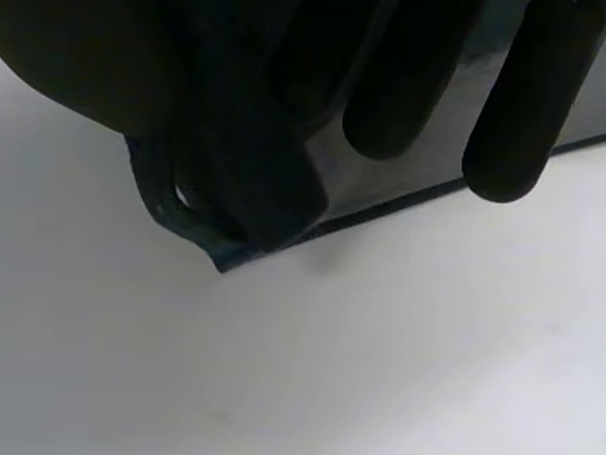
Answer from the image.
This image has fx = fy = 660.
What's the camera's distance to pixel (x=281, y=291) in cm? About 20.0 cm
What's the z-distance of pixel (x=509, y=375) from the camera in cm? About 21.9 cm
Where along the depth axis is pixel (x=131, y=277), counting from the camera in cm? About 19.2 cm
